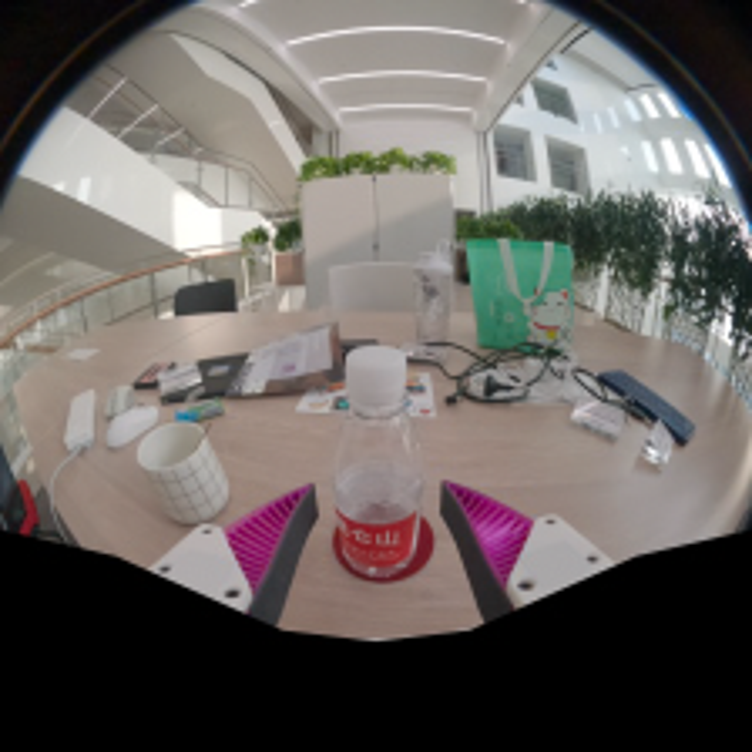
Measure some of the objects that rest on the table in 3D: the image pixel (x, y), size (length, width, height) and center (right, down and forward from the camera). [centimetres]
- clear water bottle: [377, 454]; [4.0, 3.9, 18.0]; [0.2, 8.0, 16.1] cm

